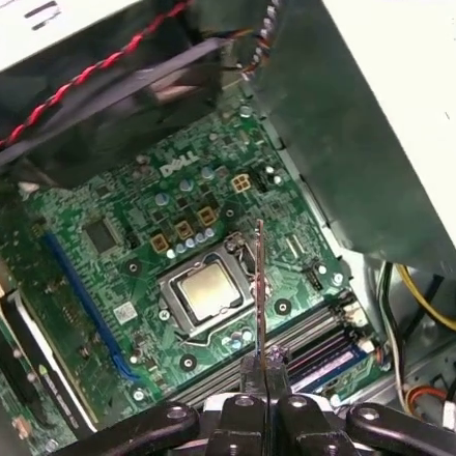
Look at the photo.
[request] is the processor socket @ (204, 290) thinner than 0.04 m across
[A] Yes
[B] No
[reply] B
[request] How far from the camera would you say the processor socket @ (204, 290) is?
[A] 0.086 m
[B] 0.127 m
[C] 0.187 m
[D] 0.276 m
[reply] D
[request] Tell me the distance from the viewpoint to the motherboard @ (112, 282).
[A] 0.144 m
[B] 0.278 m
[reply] B
